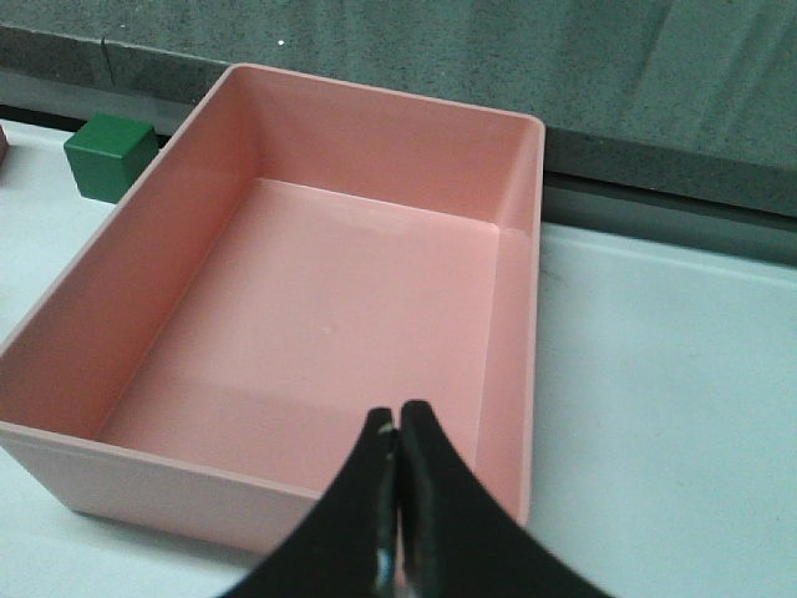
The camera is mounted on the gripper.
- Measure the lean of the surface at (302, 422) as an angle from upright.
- about 90°
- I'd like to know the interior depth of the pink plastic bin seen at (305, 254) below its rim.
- about 96 millimetres
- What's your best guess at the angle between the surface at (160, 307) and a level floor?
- about 84°
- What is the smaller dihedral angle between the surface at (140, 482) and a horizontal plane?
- about 86°
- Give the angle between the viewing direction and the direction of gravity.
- about 42°
